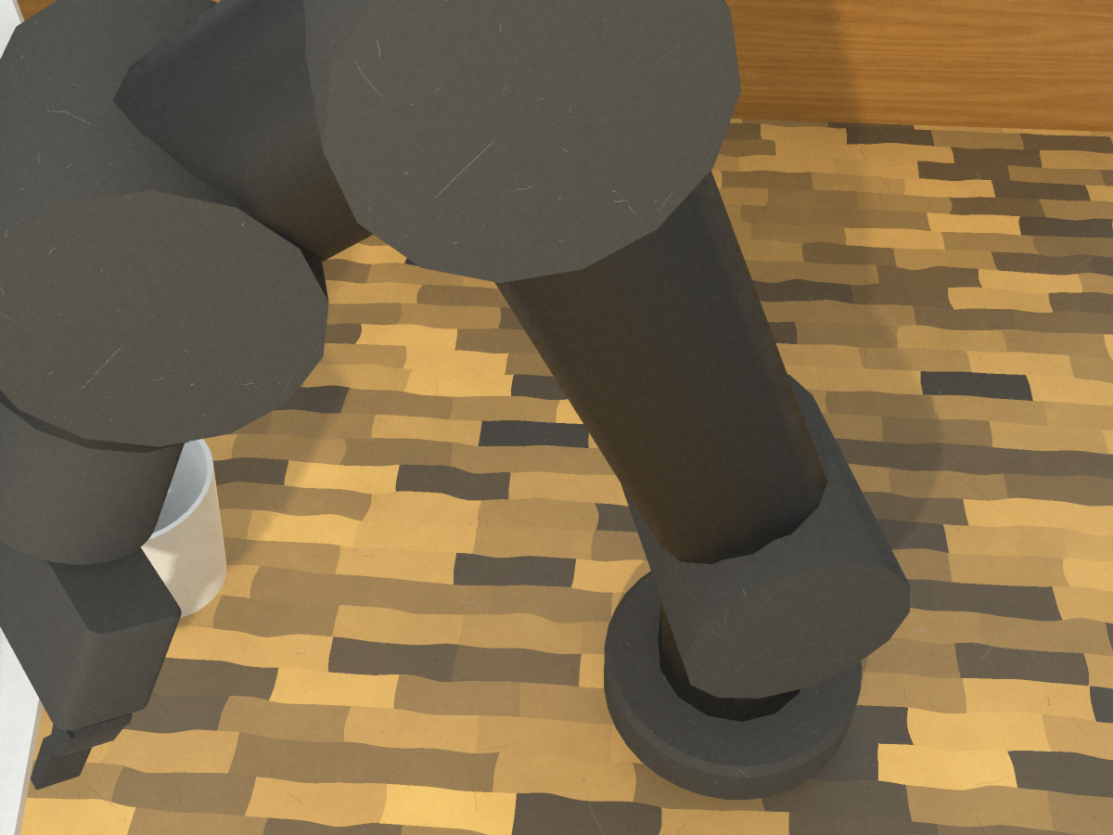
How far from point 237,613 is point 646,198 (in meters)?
0.473

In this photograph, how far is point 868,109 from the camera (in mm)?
1002

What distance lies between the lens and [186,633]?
0.702 meters

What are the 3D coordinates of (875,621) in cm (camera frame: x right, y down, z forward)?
(14.1, 9.0, 53.6)

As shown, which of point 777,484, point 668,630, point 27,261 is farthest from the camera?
point 668,630

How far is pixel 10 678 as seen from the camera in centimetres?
67.6

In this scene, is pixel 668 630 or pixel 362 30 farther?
pixel 668 630

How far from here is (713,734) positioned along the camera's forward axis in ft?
2.025

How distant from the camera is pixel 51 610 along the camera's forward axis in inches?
17.35

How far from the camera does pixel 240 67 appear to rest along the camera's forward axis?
0.327 m

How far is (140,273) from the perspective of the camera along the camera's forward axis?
1.146ft

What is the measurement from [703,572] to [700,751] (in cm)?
14.3

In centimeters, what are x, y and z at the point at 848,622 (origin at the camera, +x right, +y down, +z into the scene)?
(12.8, 9.0, 53.1)

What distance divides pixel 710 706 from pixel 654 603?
2.88 inches

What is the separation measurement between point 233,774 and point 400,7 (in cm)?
49.0

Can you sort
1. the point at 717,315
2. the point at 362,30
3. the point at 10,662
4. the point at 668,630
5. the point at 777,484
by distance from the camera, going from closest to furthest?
1. the point at 362,30
2. the point at 717,315
3. the point at 777,484
4. the point at 668,630
5. the point at 10,662

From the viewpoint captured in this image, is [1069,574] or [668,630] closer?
[668,630]

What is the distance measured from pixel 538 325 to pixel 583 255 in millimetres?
65

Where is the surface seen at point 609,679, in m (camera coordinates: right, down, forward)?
(0.028, 0.139, 0.642)

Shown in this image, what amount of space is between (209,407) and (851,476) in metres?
0.296

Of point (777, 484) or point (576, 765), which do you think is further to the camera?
point (576, 765)

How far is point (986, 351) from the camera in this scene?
83.9cm

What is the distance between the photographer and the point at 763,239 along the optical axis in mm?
919
